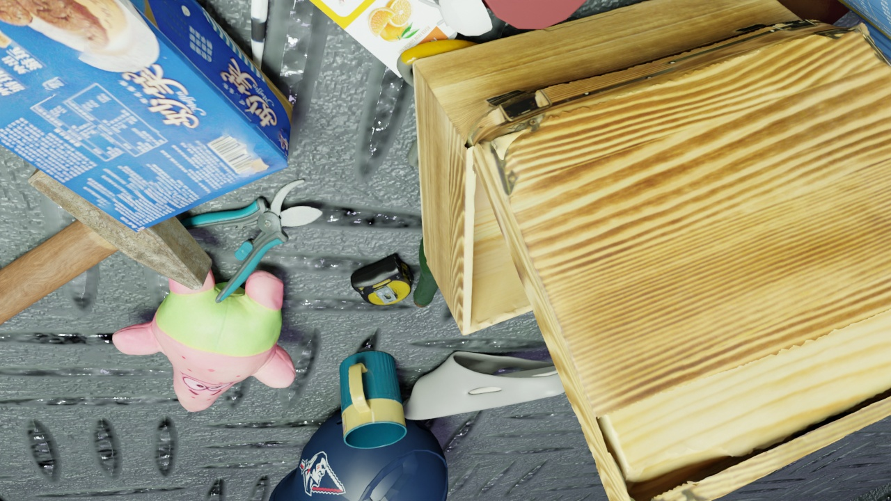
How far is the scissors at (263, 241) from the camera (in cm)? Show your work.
Opposite edges: (187, 226), (302, 179)
Physical size parallel to the image plane ≈ 11.7 cm
Size in pixels = sqrt((302 - 187)^2 + (226 - 179)^2) = 124 px
Focal length ≈ 640 px
Depth = focal length * physical size / size in pixels = 640 * 11.7 / 124 = 60.4 cm
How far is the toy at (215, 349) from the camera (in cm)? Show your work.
Opposite edges: (112, 336), (279, 336)
Physical size parallel to the image plane ≈ 18.2 cm
Size in pixels = 279 - 112 = 167 px
Depth = focal length * physical size / size in pixels = 640 * 18.2 / 167 = 69.7 cm
